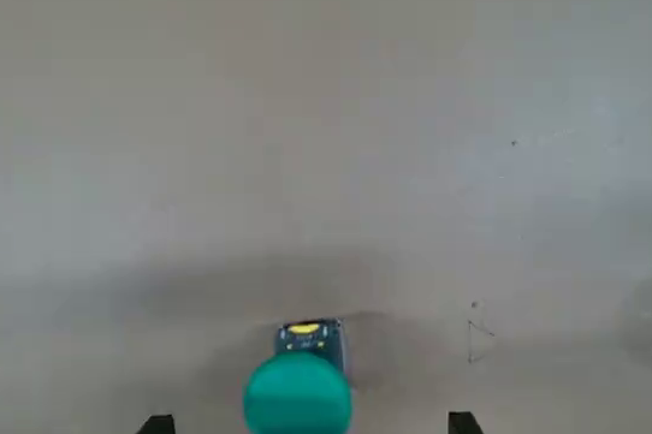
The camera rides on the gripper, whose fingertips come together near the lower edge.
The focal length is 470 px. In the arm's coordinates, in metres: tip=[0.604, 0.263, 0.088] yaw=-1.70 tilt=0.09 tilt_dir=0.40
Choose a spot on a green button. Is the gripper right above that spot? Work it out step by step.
Green button: pixel (297, 403)
Going straight down, the gripper lands at: (319, 406)
Gap right in the picture ~ -0.008 m
Gap up in the picture ~ 0.001 m
Picture right, in the arm's axes = (cos(yaw), sin(yaw)) = (cos(-1.70), sin(-1.70)) = (-0.129, -0.992)
Picture up, in the arm's axes = (-sin(yaw), cos(yaw)) = (0.992, -0.129)
Move = gap right * picture right + gap up * picture up = -0.008 * (-0.129, -0.992) + 0.001 * (0.992, -0.129) = (0.002, 0.008) m
Goal = tip + move = (0.604, 0.263) + (0.002, 0.008) = (0.606, 0.271) m
Distance to move = sqrt(0.002**2 + 0.008**2) = 0.008 m
Lined up (within 0.02 m)? 0.008 < 0.02, so yes
